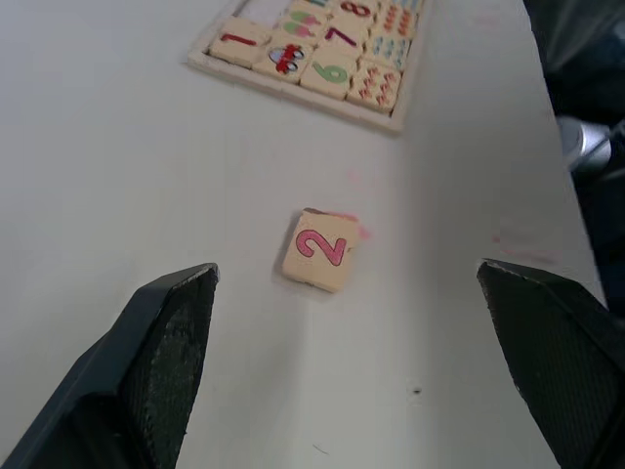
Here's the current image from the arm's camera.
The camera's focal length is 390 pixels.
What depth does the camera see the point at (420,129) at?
221 mm

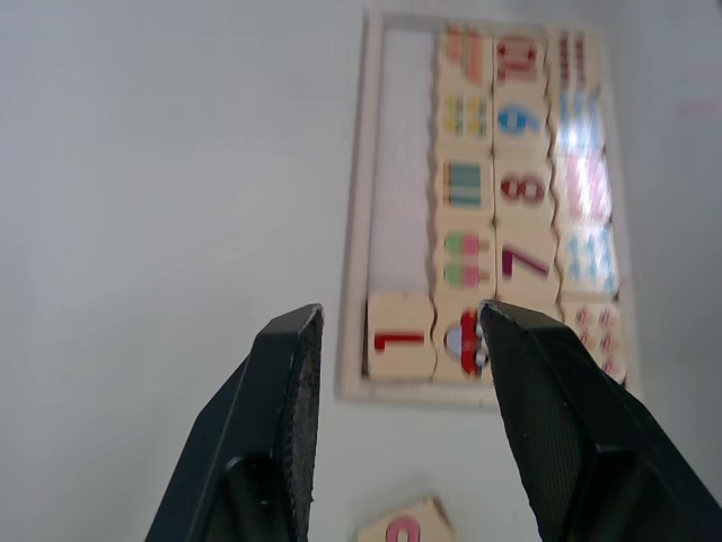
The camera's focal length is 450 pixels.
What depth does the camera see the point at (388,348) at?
185 mm

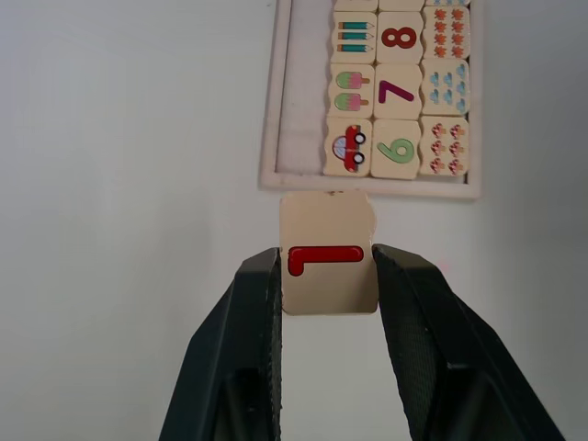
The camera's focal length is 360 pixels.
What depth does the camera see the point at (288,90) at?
226 mm

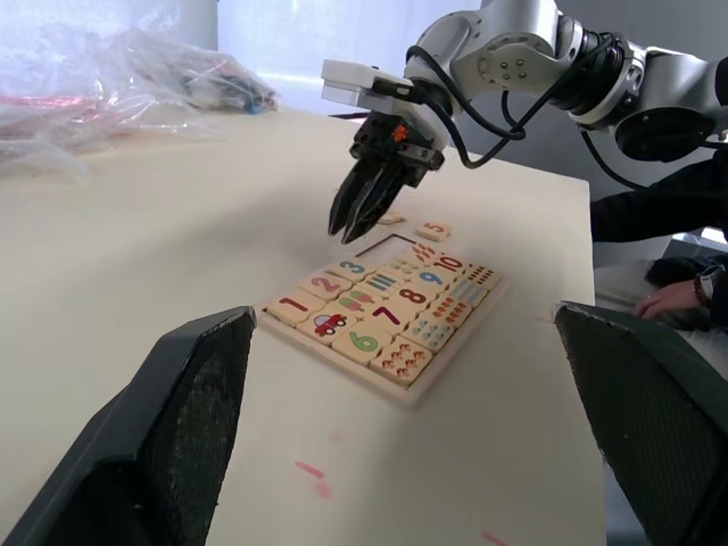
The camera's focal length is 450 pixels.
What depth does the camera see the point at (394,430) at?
234 mm

